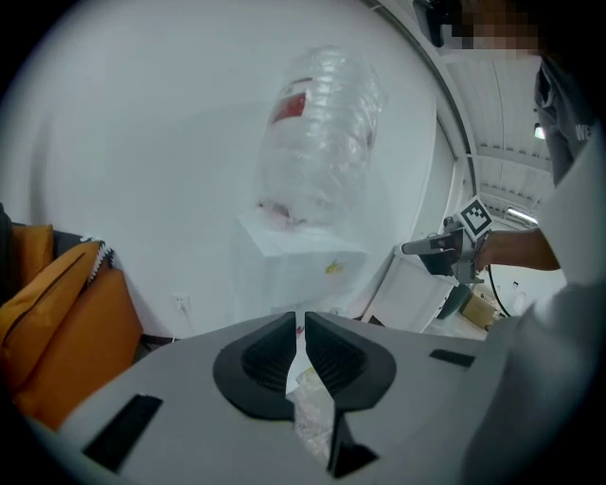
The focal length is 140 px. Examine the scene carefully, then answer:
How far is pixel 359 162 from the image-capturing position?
0.268 metres

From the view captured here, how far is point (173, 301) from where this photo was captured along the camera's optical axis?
1.550 feet

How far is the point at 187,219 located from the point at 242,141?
32.6 centimetres

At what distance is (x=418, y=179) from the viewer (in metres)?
0.818

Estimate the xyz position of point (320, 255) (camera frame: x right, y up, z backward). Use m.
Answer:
(0.032, -0.022, -0.236)

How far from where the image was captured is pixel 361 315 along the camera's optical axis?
1.125 m

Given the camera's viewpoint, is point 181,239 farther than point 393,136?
No

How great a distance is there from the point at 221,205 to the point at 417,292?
3.931ft

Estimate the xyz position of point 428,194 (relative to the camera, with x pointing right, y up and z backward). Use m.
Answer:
(1.038, 0.389, -0.909)

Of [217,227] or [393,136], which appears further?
[393,136]

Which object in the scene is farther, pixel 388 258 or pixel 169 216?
pixel 388 258

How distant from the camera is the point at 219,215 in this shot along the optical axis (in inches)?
17.91

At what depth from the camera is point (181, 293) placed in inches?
18.87

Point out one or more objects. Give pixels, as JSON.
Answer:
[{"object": "dispenser", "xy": [303, 260]}]

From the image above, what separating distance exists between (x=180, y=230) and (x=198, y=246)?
0.087m

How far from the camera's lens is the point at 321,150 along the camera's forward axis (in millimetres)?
225

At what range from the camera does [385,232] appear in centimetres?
83.8

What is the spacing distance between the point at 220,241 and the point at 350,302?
93.2cm
